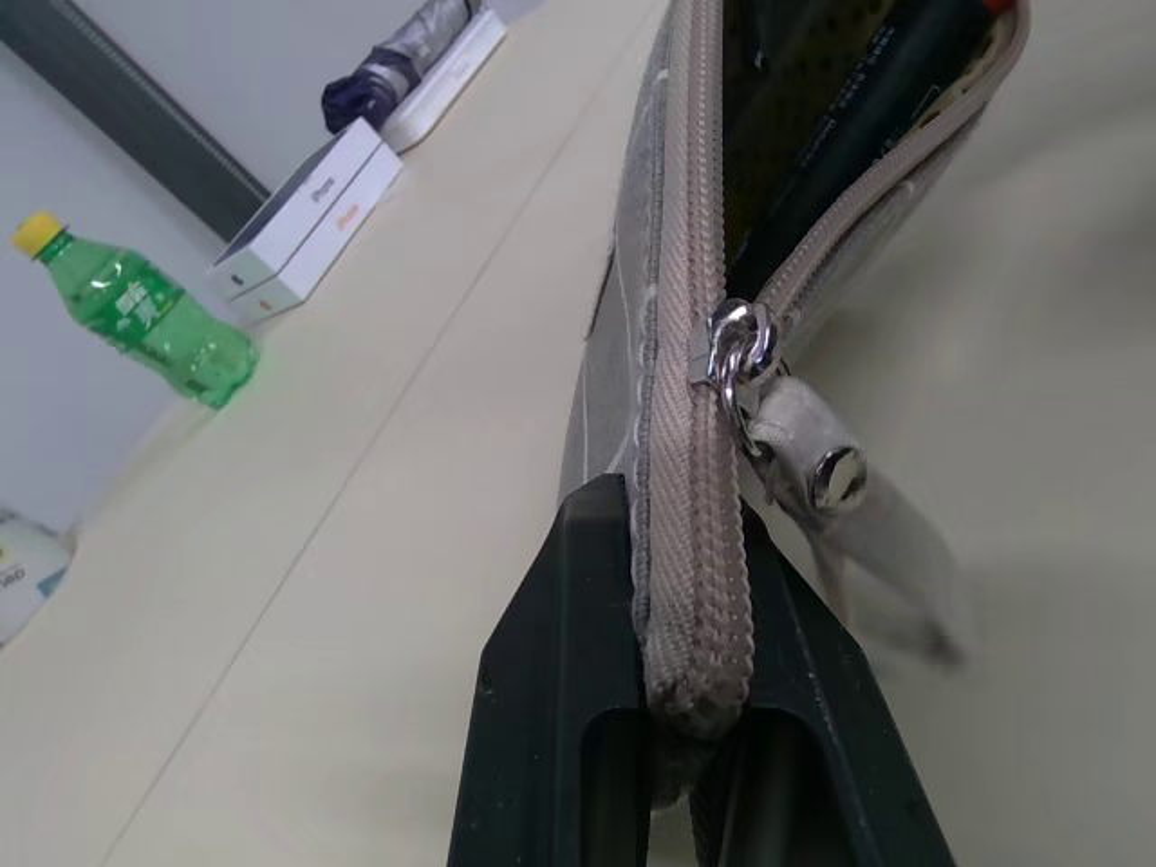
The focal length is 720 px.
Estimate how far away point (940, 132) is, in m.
0.107
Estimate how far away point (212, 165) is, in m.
0.856
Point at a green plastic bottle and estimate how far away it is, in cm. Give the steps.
Position in the image: (114, 289)
Endpoints: (107, 342), (157, 269)
Span in the image = √((157 - 107)² + (342 - 269)²) = 88 px
Actual span ≈ 5.7 cm
Distance from the camera = focal length · actual span / span in the image = 720 · 5.7 / 88 = 46.6 cm
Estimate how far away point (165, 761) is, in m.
0.261
